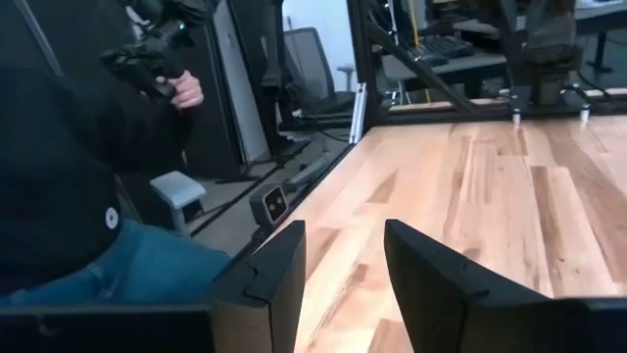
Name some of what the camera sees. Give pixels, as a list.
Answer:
- person (88, 196)

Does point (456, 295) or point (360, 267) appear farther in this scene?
point (360, 267)

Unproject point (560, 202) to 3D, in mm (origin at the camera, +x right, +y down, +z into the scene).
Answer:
(299, 30, 387)

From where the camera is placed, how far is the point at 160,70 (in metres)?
0.614

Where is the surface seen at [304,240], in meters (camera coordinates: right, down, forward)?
(-0.004, 0.019, 0.097)

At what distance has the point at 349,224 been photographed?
1.436 feet

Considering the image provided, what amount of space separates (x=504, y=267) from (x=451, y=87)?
0.541m

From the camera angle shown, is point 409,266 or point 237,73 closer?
point 409,266

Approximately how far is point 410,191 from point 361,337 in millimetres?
266

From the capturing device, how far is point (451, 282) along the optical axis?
64mm

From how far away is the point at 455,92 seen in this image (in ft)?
2.422

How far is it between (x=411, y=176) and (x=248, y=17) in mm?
2228

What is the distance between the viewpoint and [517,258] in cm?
31.8

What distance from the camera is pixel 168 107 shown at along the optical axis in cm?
65.0

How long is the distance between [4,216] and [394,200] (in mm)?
518

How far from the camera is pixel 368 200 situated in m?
0.488

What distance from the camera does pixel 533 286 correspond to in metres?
0.284

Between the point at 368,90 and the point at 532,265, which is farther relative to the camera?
the point at 368,90
